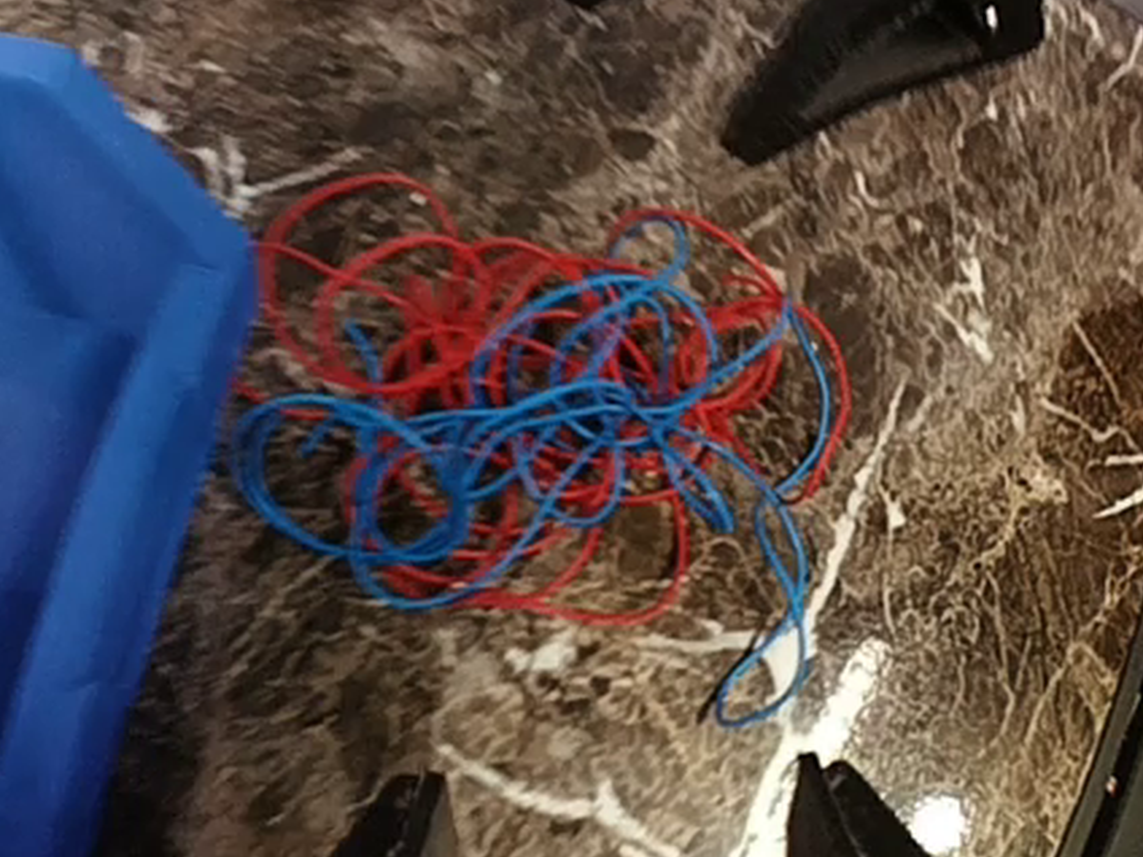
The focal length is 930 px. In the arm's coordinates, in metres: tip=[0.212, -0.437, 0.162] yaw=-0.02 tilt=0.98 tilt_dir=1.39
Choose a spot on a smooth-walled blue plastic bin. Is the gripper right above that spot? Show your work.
Smooth-walled blue plastic bin: pixel (12, 297)
Where the gripper would land: (497, 817)
Gap right in the picture ≈ -0.154 m
Gap up in the picture ≈ 0.129 m
Picture right, in the arm's axes = (cos(yaw), sin(yaw)) = (cos(-0.02), sin(-0.02)) = (1.000, -0.020)
Picture up, in the arm's axes = (-sin(yaw), cos(yaw)) = (0.020, 1.000)
Move = gap right × picture right + gap up × picture up = -0.154 × (1.000, -0.020) + 0.129 × (0.020, 1.000) = (-0.151, 0.132) m
Target = tip + move = (0.212, -0.437) + (-0.151, 0.132) = (0.061, -0.305) m
Distance to move = √((-0.151)² + 0.132²) = 0.201 m
Lined up (within 0.02 m)? 0.201 ≥ 0.02, so no
